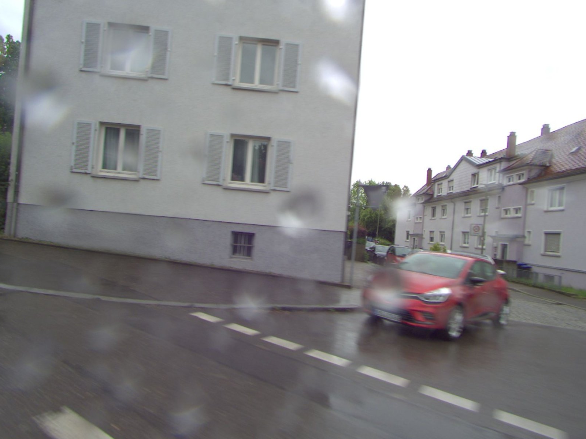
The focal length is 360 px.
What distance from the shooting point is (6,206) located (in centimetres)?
1061

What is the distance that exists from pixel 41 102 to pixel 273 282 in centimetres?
811

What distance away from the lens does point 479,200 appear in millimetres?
31552

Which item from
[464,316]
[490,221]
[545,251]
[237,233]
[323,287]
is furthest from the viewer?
[490,221]

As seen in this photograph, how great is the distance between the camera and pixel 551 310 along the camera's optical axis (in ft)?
40.1

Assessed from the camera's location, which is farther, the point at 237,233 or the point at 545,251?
the point at 545,251

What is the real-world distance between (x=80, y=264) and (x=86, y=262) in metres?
0.30

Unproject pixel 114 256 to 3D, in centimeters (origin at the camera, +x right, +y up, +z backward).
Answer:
(-478, -95, -973)

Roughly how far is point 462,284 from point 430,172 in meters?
48.2

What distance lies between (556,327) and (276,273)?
726 centimetres

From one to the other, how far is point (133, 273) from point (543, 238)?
81.7ft

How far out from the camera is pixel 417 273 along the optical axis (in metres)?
6.69

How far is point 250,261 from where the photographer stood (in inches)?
406

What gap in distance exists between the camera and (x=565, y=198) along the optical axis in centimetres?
2163

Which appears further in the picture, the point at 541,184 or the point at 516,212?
the point at 516,212

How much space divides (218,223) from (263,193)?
5.01ft

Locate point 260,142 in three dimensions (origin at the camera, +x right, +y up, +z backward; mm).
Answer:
(-949, 2201, -10768)

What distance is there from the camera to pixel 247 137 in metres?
10.6

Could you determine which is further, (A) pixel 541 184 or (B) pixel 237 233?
(A) pixel 541 184

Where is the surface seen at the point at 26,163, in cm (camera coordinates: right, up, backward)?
(-743, 150, -1026)

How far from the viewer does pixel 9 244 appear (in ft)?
30.9

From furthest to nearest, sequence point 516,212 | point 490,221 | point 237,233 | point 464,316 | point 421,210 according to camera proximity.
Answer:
1. point 421,210
2. point 490,221
3. point 516,212
4. point 237,233
5. point 464,316

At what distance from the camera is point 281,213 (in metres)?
10.4
